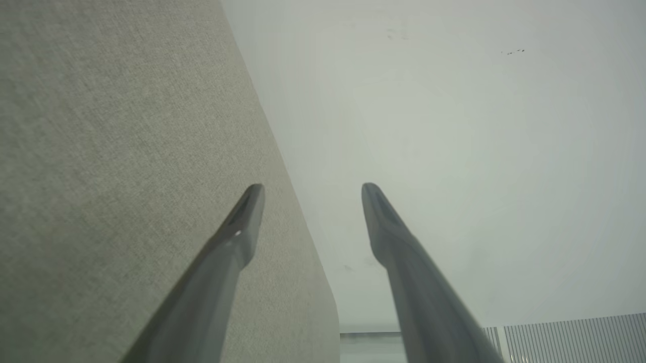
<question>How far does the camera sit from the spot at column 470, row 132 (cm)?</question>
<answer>62.6 cm</answer>
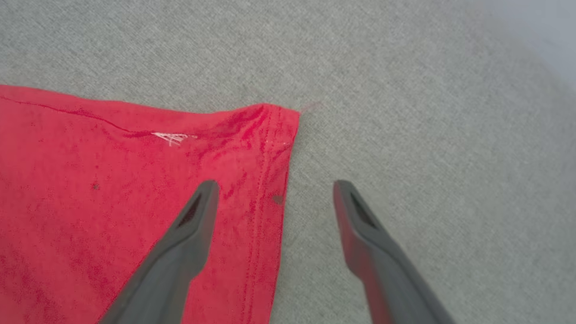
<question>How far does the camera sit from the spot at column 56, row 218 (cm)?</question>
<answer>16.6 cm</answer>
